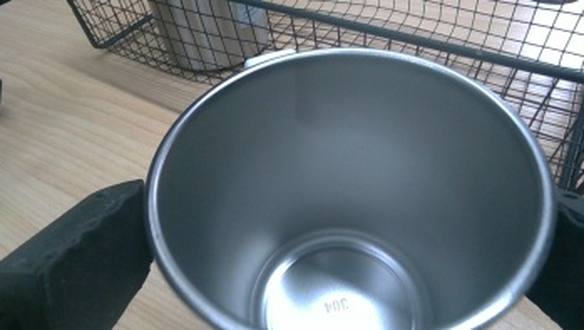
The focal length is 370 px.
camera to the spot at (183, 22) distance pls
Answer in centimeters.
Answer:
26.0
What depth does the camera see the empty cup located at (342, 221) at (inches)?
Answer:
5.3
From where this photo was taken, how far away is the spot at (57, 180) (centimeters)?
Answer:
23.1
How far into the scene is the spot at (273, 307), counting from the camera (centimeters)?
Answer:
12.1
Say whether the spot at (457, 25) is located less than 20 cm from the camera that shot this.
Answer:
nope
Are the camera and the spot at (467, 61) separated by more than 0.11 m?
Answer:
yep
